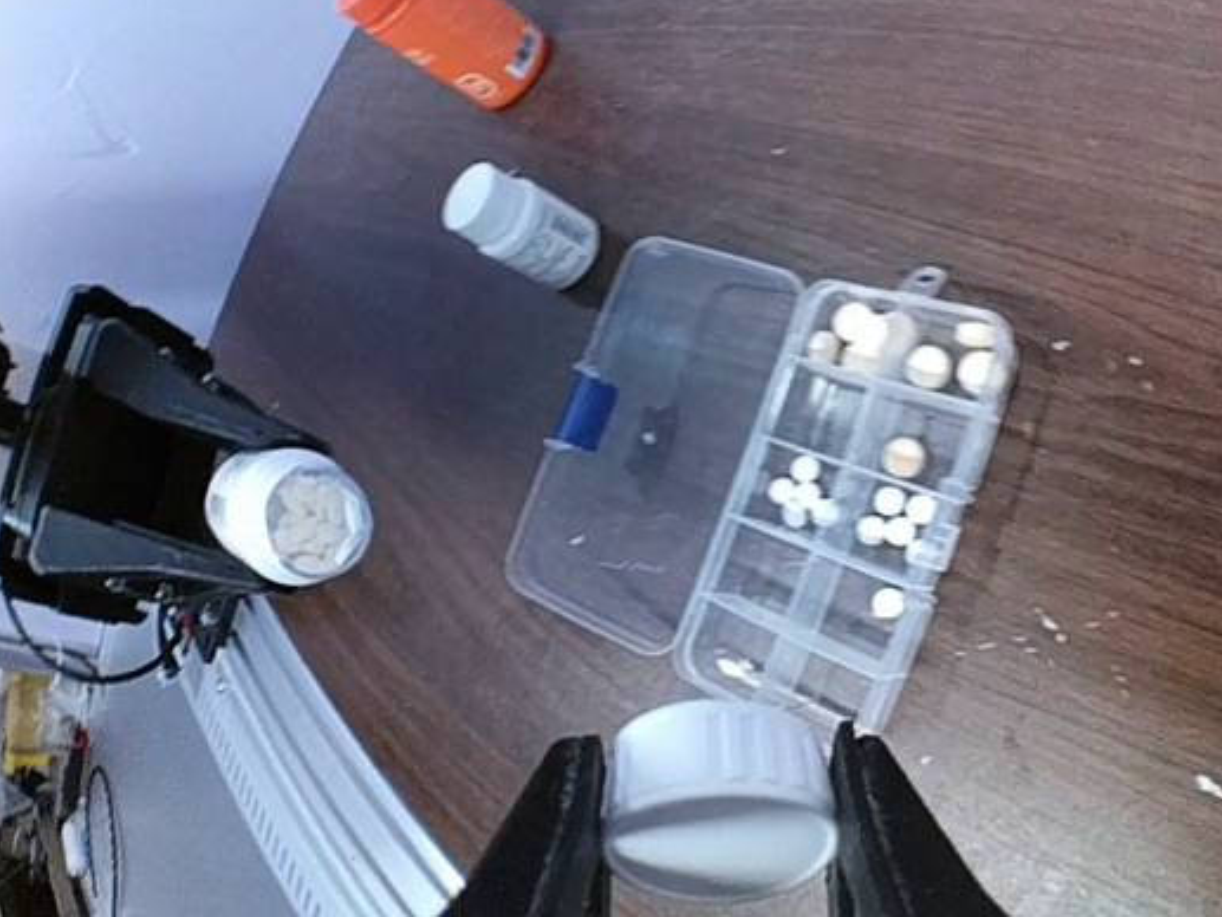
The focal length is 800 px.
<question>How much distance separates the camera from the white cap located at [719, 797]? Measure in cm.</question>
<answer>approx. 7.6 centimeters</answer>
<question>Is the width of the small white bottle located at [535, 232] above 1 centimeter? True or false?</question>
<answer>true</answer>
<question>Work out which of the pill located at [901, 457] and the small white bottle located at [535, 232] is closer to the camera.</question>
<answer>the pill</answer>
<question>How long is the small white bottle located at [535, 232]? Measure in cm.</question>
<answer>approx. 6.6 centimeters</answer>
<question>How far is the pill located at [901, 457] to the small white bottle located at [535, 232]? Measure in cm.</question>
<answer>approx. 16.6 centimeters</answer>
